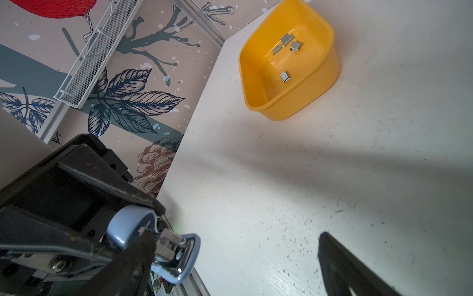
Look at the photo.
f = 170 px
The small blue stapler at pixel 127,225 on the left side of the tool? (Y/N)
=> Y.
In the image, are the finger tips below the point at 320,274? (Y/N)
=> N.
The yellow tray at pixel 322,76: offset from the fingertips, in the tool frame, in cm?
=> 13.1 cm to the right, then 6.2 cm up, then 19.7 cm forward.
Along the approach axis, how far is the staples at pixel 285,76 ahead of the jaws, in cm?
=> 30.8 cm.
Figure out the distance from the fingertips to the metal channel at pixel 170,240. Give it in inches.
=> 1.6 in.
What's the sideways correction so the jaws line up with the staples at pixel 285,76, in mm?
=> 107 mm to the right.
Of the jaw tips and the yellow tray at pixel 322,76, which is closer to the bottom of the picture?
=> The jaw tips.
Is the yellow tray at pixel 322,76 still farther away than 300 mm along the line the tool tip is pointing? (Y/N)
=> N.
